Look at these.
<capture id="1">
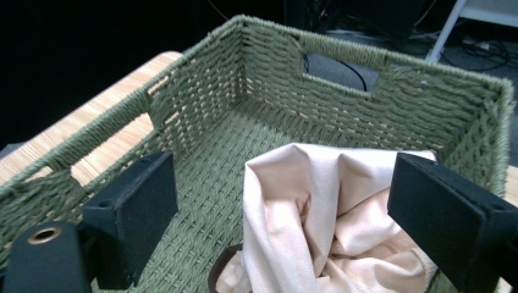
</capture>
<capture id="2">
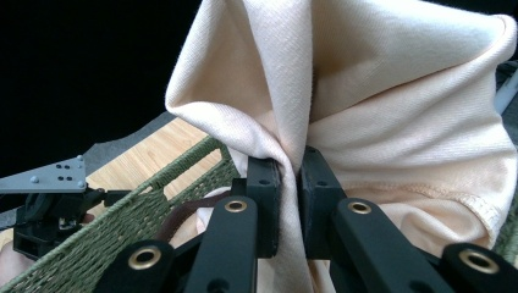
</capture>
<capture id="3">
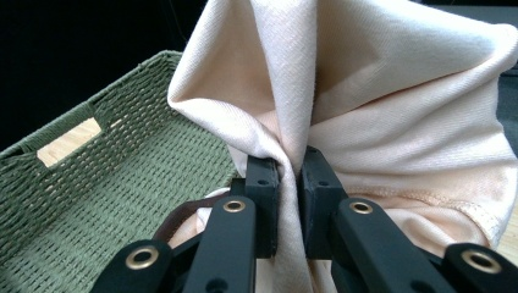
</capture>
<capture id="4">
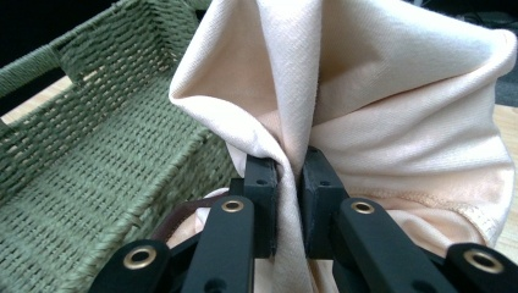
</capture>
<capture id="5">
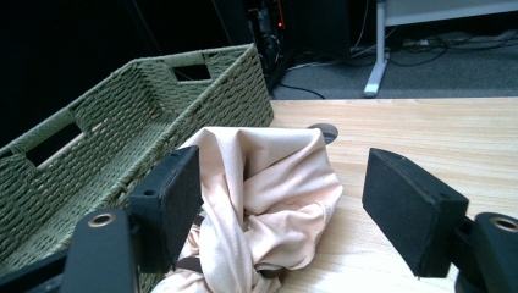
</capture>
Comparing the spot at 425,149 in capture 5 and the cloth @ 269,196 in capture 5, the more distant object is the spot at 425,149 in capture 5.
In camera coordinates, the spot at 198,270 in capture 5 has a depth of 18 cm.
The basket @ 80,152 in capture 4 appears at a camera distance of 33 cm.
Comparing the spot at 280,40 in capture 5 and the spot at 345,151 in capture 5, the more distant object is the spot at 280,40 in capture 5.
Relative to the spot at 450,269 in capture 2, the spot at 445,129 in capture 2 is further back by 3 cm.
